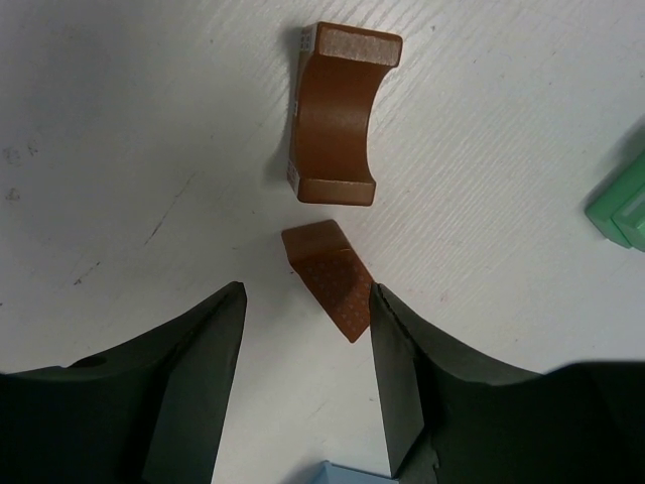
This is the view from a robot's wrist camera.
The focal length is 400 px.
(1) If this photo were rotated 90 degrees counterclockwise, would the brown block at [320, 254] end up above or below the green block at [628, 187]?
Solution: below
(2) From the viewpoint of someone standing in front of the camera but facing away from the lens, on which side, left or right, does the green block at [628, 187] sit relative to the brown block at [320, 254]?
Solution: right
